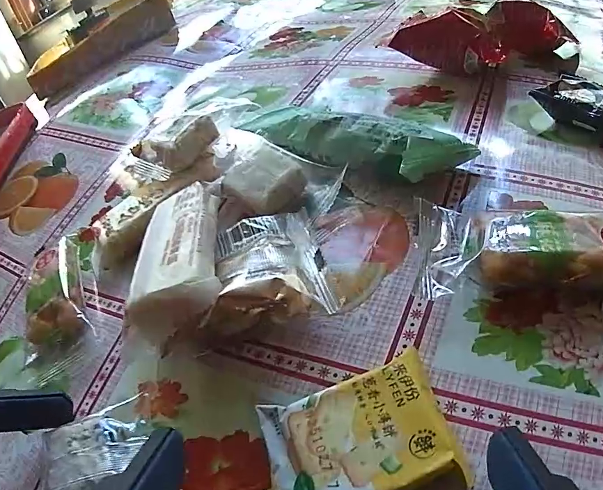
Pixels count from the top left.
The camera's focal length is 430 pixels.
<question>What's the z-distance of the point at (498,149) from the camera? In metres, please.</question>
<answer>Roughly 0.211m.</answer>
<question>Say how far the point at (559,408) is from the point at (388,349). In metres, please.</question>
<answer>Just about 0.065m.</answer>
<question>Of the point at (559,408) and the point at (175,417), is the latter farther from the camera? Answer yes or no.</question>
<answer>yes</answer>
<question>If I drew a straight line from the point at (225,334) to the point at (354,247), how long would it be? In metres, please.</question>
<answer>~0.067m</answer>
